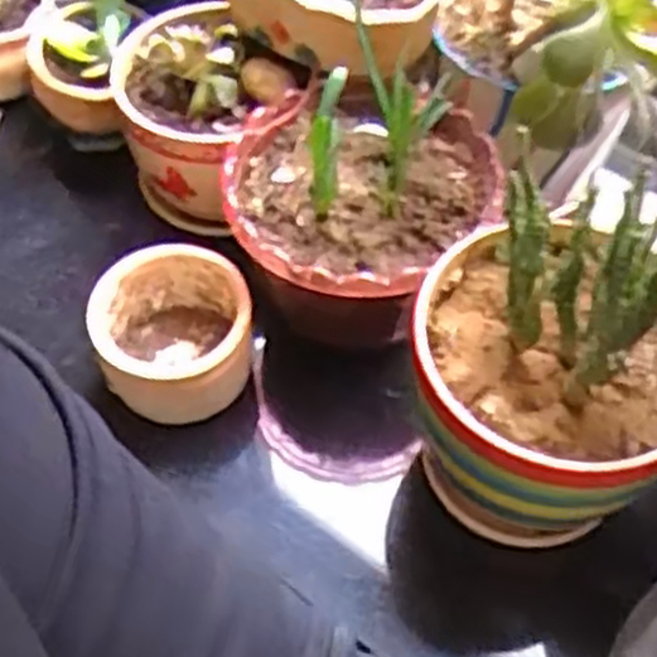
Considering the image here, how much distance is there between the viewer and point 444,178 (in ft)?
1.680

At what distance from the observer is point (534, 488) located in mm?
421

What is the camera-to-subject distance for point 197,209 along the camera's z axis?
1.942 ft

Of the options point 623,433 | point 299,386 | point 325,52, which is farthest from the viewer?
point 299,386

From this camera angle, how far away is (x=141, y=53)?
0.585 meters

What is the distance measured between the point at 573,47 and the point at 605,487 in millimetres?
205

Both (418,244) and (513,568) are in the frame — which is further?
(513,568)

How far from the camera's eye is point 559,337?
18.11 inches

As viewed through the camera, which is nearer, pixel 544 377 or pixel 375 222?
pixel 544 377

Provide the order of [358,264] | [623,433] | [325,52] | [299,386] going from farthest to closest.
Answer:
[299,386] > [325,52] > [358,264] > [623,433]

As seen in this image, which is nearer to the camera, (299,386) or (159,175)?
(159,175)

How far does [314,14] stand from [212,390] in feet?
0.713

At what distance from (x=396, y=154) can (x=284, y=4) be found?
0.111m

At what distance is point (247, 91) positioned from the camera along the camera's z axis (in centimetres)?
56.4

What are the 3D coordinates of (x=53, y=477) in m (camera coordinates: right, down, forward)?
(-0.067, 0.036, 0.229)

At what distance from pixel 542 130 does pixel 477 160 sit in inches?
1.59

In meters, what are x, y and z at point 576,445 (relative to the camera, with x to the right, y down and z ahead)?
(0.110, 0.052, 0.423)

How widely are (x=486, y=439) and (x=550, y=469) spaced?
0.096 feet

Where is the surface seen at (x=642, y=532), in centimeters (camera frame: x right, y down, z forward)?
(17.8, 11.6, 54.5)

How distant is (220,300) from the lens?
1.884 ft

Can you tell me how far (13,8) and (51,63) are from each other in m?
0.068

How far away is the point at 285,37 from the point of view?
21.77 inches

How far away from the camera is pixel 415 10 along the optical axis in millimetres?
519
